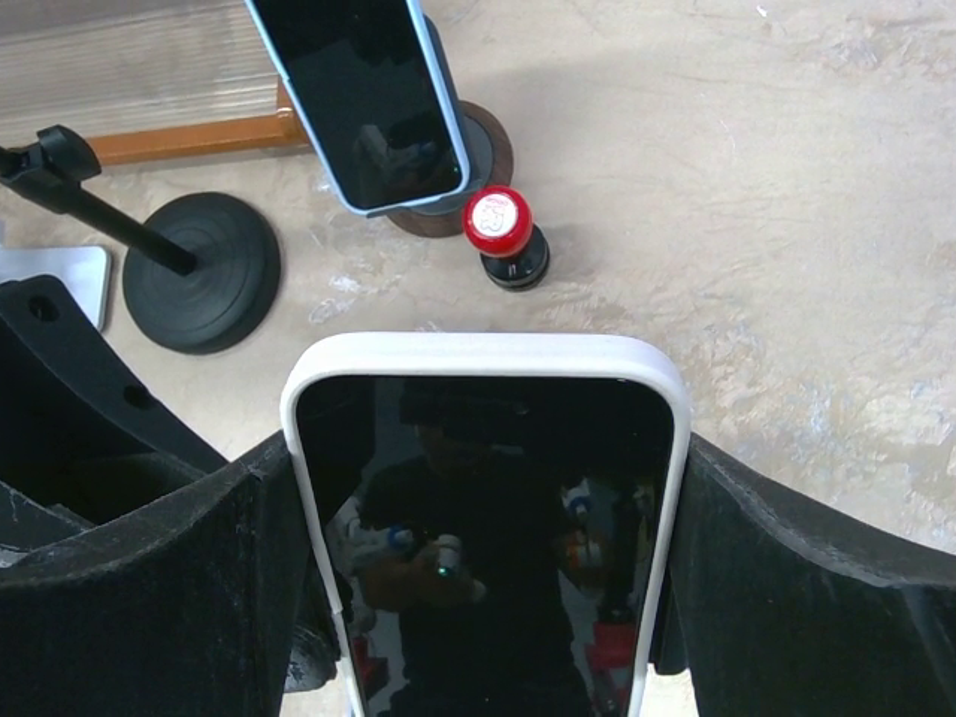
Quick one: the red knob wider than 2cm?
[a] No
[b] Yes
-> b
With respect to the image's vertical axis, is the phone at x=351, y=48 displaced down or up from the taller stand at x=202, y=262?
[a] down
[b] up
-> b
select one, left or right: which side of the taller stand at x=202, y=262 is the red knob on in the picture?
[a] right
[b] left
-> a
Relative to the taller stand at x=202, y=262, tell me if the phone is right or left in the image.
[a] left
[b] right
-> b
